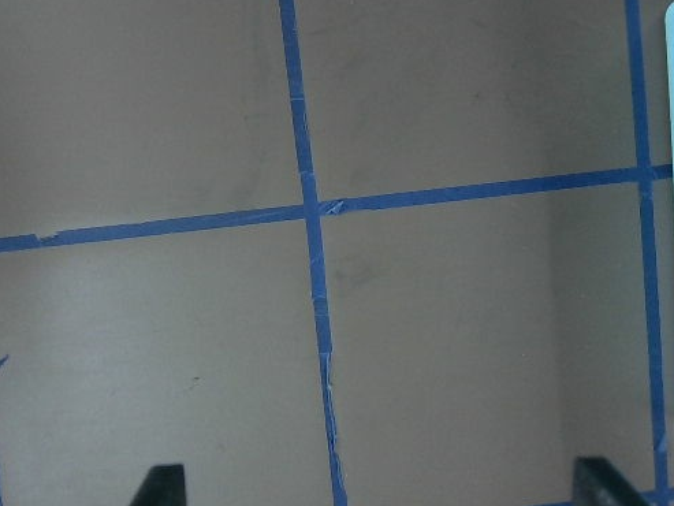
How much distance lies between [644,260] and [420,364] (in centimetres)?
17.8

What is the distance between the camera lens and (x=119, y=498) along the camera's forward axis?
462 millimetres

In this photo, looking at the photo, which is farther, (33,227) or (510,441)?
(510,441)

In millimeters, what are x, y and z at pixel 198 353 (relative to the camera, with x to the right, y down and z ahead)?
(-98, 72, 453)

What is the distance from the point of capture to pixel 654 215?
0.457m

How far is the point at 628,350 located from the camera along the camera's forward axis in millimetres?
468

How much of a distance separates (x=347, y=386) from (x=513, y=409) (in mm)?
123

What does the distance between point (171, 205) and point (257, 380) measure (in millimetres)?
139

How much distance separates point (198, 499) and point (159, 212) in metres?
0.211

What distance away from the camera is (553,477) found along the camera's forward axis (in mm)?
476

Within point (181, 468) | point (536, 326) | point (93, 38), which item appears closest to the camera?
point (181, 468)

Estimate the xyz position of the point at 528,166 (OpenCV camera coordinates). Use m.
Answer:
(0.135, -0.061, 0.449)

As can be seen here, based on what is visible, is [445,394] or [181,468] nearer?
[181,468]

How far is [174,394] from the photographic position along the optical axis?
456 millimetres

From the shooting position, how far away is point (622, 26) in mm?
441

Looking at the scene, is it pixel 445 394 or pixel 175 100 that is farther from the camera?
pixel 445 394

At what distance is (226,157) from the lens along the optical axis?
1.440 ft

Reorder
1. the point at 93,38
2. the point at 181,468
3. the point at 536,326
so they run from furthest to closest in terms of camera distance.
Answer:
the point at 536,326 → the point at 93,38 → the point at 181,468

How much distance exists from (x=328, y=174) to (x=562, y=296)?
19.0 cm

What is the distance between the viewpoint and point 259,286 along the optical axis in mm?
450

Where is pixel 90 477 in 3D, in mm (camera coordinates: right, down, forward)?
(-178, 163, 460)

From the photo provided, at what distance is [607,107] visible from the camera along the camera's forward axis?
44.7cm

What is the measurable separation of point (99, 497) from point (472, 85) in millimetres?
397
